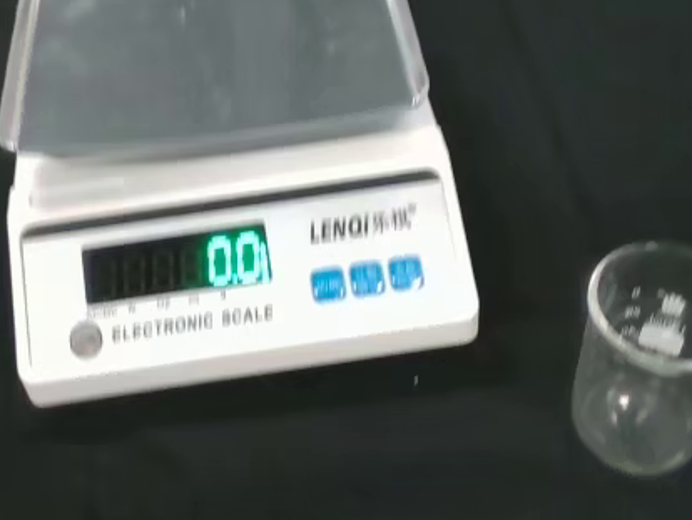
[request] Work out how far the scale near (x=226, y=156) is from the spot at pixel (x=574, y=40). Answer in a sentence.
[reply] My estimate is 22.8 centimeters.
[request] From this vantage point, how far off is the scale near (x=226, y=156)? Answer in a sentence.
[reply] That's 43.6 centimeters.
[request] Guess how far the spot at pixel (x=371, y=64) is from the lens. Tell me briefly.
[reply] Roughly 44.7 centimeters.
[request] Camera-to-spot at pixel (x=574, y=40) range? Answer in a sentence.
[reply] The spot at pixel (x=574, y=40) sits about 56.1 centimeters away.
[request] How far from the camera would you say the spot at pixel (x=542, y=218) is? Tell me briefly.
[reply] Roughly 47.8 centimeters from the viewpoint.
